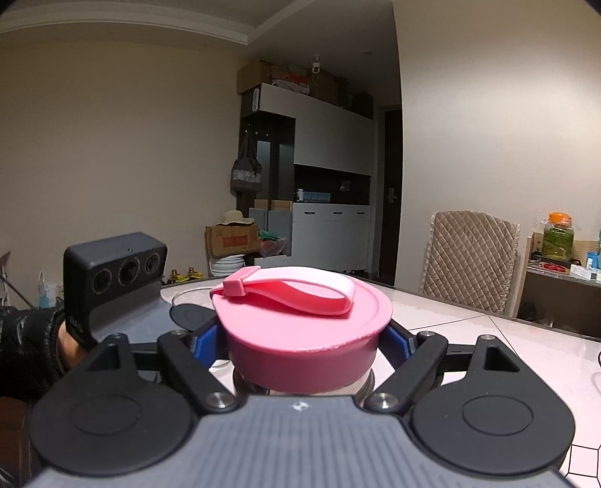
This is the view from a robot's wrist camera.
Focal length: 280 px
From the lens, point <109, 253> is about 0.15 m away.
From the camera, point <297, 176> is more distant than the pink cap at <304, 330> by 2.51 m.
Looking at point <260, 193> and point <84, 266>, what sits nearer the lens is point <84, 266>.
In this photo, of point <319, 161> and point <205, 167>, the one closer to the camera is point <205, 167>.
Measured from the camera, point <367, 113> is 2.89 m away.
distance from point <205, 167> to the pink cap at <304, 330> is roughly 2.38 m
